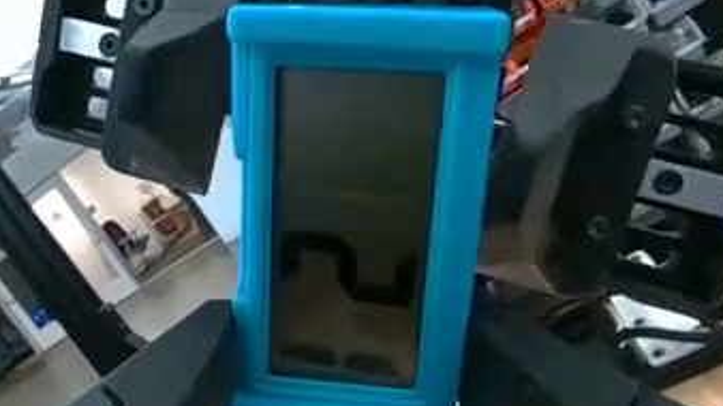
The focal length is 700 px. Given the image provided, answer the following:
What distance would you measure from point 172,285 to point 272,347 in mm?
4370

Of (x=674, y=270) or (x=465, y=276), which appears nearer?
(x=465, y=276)

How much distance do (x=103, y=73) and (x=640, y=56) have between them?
0.130m

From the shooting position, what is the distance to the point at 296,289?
0.104 metres

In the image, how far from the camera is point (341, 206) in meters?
0.103

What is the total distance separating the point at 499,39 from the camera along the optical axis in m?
0.096

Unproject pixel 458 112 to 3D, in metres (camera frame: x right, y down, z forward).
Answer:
(0.013, -0.013, 0.099)

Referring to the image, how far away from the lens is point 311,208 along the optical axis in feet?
0.337

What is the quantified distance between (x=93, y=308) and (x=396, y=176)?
0.575 meters

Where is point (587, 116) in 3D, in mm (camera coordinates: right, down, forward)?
(44, -17, 145)

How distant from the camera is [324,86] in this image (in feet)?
0.328

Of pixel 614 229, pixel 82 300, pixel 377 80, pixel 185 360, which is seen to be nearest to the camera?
pixel 185 360

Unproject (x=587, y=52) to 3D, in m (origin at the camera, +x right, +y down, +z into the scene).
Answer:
(0.046, -0.031, 0.149)

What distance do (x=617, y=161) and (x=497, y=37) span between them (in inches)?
2.51

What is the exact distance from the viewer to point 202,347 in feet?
0.274

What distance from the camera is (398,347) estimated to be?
10.6 cm

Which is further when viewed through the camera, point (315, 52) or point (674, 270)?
point (674, 270)

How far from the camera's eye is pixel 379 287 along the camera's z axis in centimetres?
10.4

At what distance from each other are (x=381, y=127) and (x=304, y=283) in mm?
26

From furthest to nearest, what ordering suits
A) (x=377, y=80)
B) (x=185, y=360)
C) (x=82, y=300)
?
(x=82, y=300)
(x=377, y=80)
(x=185, y=360)

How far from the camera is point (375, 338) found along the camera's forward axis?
105 mm

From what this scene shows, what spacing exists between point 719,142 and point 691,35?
2.050m
